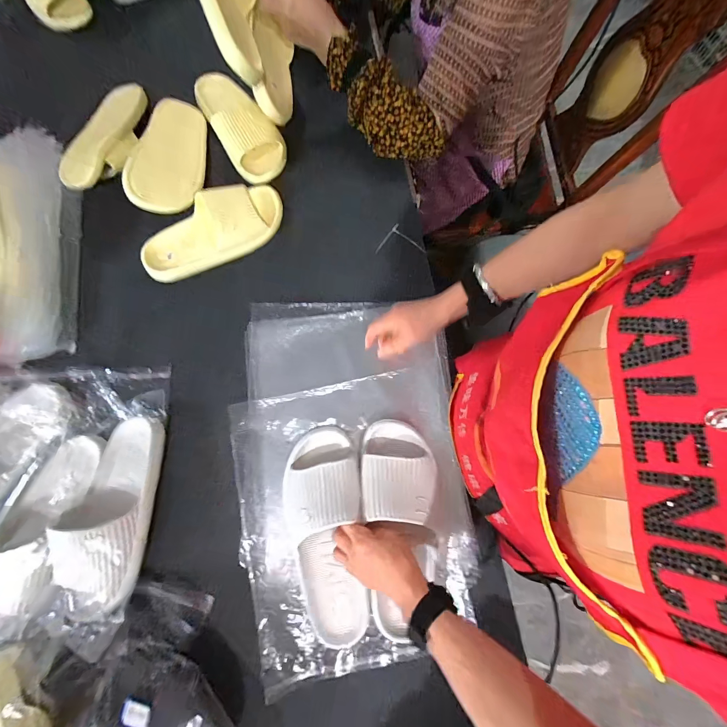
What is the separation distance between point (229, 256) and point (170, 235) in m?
0.10

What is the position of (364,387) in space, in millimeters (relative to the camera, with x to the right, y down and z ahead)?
(2, 38, 530)

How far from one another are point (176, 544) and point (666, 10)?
4.228 feet

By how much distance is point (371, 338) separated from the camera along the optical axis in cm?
50.7

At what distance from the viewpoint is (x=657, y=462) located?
0.16m

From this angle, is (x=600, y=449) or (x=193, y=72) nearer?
(x=600, y=449)

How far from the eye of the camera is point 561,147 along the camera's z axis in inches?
40.00

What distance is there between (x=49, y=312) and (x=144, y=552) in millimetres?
425

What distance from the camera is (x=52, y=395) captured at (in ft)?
1.67

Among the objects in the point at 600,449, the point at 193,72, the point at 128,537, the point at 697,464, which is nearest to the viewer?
the point at 697,464

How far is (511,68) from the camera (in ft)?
1.85

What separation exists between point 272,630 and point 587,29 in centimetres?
135.1

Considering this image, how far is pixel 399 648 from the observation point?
0.45m

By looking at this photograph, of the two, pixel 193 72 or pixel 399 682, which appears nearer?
pixel 399 682

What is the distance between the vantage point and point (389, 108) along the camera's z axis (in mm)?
578

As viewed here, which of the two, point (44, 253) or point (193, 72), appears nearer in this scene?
point (44, 253)

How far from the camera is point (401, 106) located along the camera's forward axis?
56.9 cm

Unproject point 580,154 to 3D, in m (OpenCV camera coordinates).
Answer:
(0.578, -0.556, 0.895)

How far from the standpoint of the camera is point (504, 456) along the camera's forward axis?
0.32 metres

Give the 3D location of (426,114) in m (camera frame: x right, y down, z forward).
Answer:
(0.106, -0.417, 0.562)

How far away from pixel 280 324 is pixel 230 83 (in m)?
0.50

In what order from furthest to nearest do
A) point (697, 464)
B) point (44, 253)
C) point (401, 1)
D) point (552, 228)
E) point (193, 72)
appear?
1. point (193, 72)
2. point (401, 1)
3. point (44, 253)
4. point (552, 228)
5. point (697, 464)

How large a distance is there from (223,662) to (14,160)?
0.86 metres
